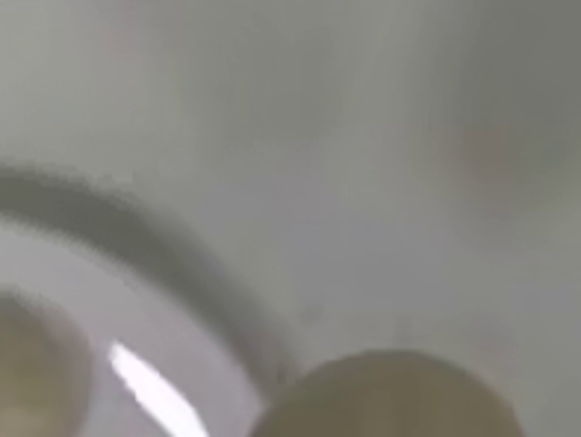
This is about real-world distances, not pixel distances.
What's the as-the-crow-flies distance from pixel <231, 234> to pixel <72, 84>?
Approximately 97 millimetres.
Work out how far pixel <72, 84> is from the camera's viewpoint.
Approximately 440 millimetres.
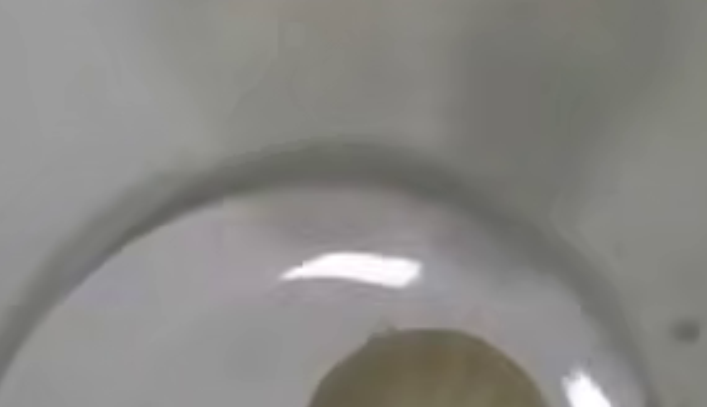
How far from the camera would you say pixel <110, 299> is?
Approximately 348 millimetres.
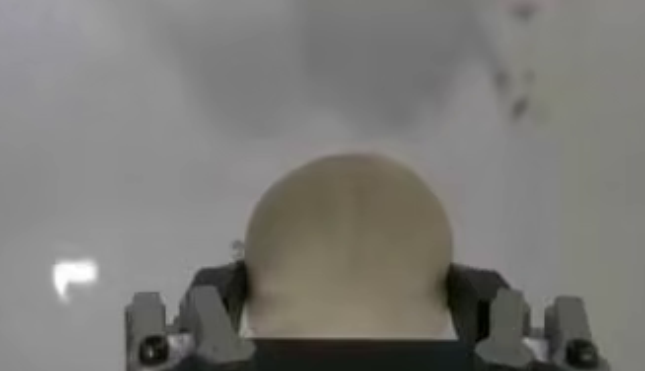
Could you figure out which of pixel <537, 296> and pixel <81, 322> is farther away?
Pixel <537, 296>.
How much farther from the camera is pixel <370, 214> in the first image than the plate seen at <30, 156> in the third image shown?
137 millimetres.
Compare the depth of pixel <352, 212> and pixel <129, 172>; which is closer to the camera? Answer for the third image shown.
Pixel <352, 212>.
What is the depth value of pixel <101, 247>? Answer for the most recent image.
Approximately 339 millimetres.
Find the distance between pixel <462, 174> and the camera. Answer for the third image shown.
Approximately 354 millimetres.
